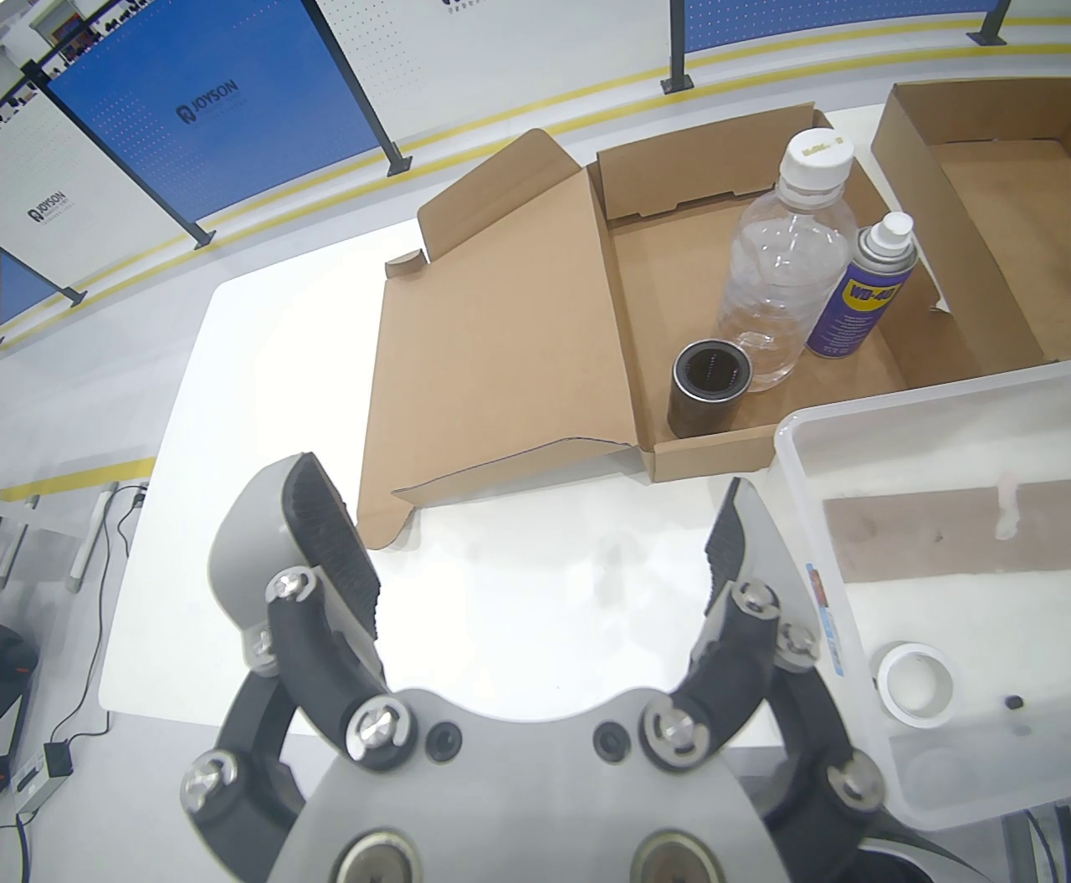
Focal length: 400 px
Q: 10 centimetres of clearance, enough for the bottle at (793,237)?
A: Yes
Q: I'd like the real length of the bottle at (793,237), please.
A: ~12.5 centimetres
Q: Find the depth of the short black cylinder at (712,372).
A: ~28.4 centimetres
Q: distance camera the spray can at (883,258)
A: ~23.3 centimetres
